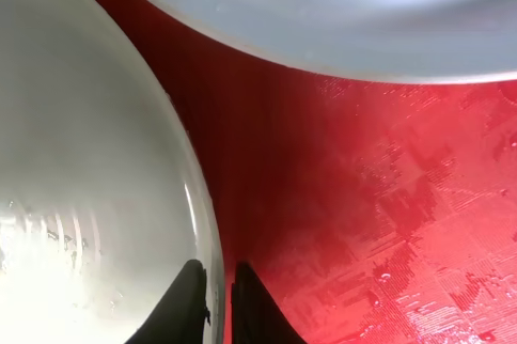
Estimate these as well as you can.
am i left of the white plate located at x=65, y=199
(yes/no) No
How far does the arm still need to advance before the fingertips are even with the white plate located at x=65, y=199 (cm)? 2.4
